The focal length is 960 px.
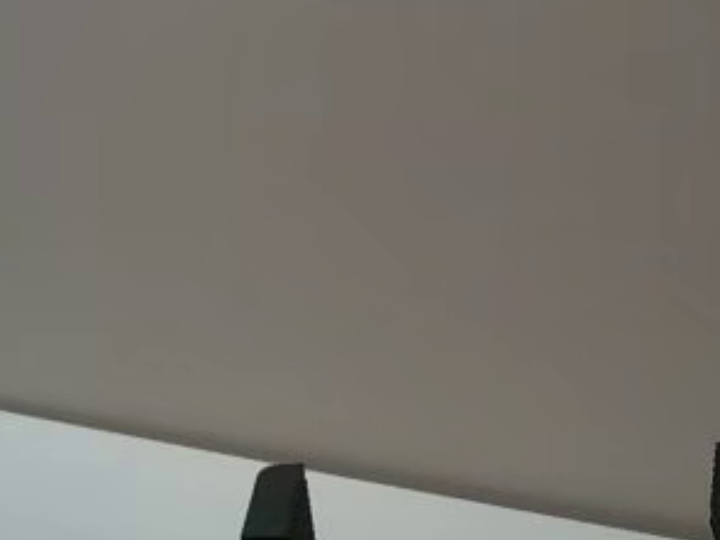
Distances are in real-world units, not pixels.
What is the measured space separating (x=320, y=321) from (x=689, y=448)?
180 mm

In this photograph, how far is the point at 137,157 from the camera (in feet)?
1.504

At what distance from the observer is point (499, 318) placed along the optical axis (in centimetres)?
42.5

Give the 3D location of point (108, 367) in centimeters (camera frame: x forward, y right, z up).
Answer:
(52.0, -12.8, -5.0)

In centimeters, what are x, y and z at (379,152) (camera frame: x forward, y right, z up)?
(41.2, 0.9, 5.0)

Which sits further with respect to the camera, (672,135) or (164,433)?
(164,433)

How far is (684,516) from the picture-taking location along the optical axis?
1.432ft

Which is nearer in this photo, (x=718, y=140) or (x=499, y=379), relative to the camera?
(x=718, y=140)

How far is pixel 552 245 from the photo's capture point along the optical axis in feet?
1.315

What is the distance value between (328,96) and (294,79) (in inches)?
0.65

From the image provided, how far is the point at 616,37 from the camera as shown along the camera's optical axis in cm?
35.6

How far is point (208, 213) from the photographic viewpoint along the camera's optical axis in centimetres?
45.7

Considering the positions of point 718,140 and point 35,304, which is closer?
point 718,140

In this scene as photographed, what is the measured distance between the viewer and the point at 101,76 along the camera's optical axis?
44.7 cm

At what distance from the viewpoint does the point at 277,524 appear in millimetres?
152

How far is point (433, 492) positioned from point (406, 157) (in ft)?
0.569

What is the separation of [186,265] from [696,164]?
0.244 meters

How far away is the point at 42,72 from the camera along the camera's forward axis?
0.459 m

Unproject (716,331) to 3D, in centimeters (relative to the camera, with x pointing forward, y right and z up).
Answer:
(39.1, 15.0, -2.6)

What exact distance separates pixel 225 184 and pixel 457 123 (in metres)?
0.116

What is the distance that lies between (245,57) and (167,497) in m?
0.209
